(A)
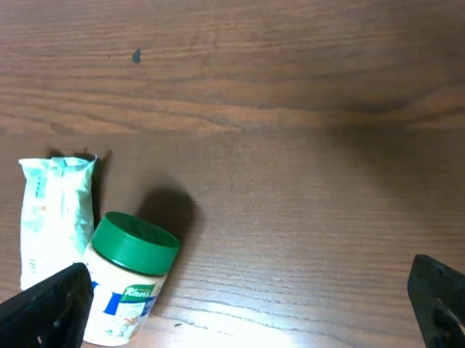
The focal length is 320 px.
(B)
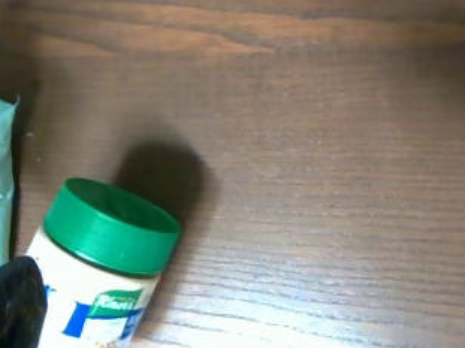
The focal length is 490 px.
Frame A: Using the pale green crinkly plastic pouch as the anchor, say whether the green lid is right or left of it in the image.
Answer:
Right.
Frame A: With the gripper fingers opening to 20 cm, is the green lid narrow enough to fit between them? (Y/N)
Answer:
Y.
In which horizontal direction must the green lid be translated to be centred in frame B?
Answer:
Right.
